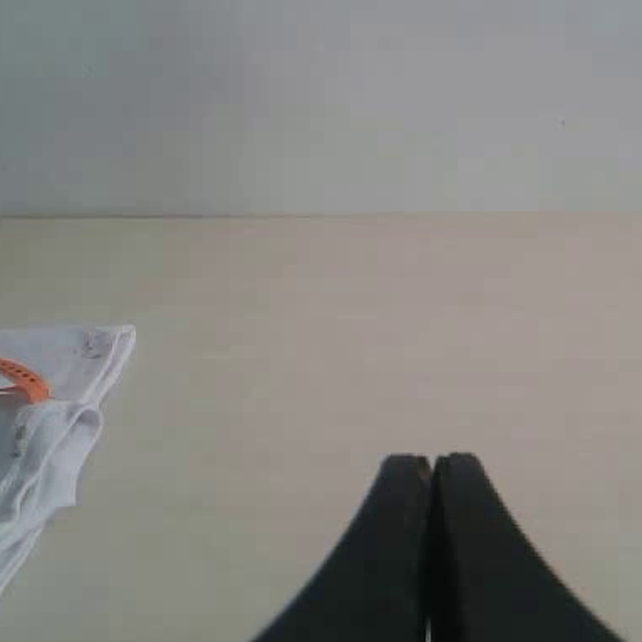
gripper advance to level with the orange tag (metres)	0.296
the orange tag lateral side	left
